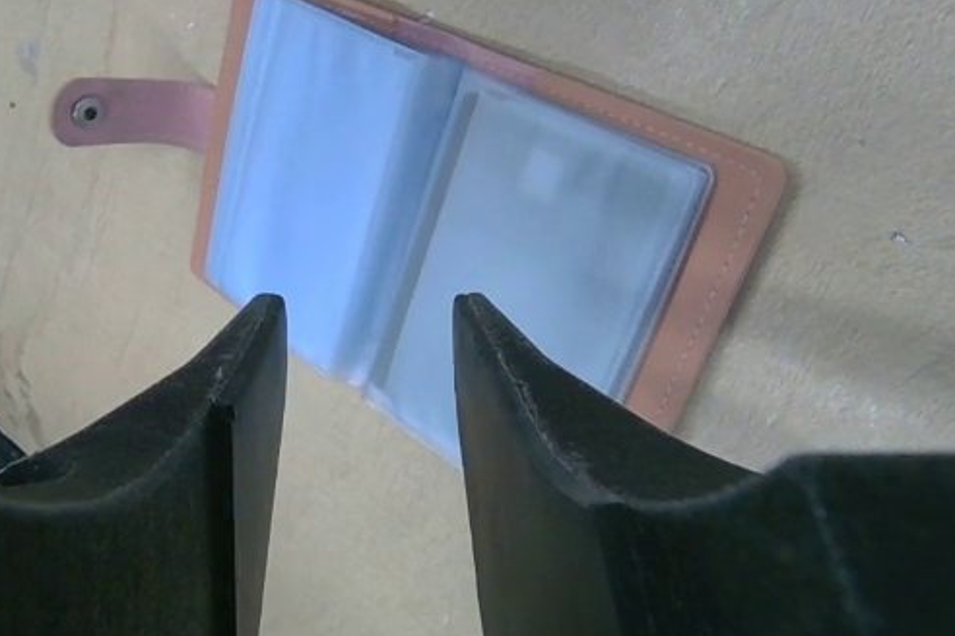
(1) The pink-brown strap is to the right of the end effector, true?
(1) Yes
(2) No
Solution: 2
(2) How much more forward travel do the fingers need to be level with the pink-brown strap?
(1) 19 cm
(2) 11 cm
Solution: 2
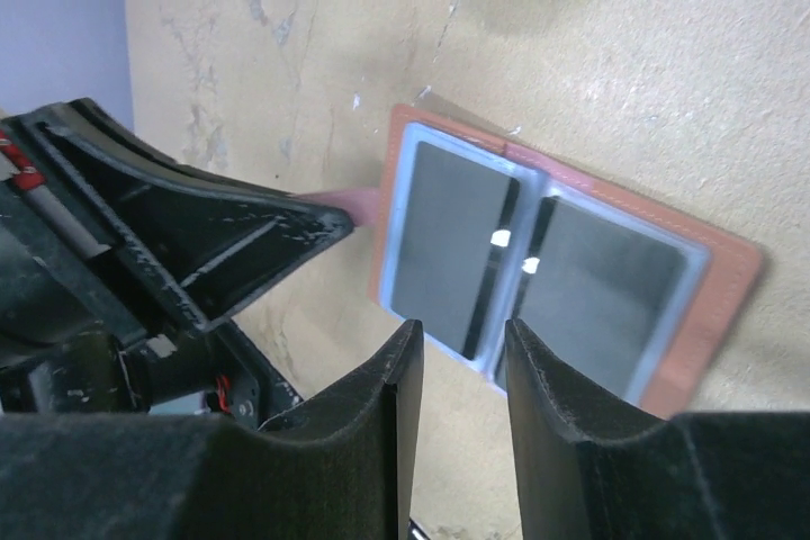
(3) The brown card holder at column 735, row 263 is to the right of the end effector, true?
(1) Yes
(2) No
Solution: 1
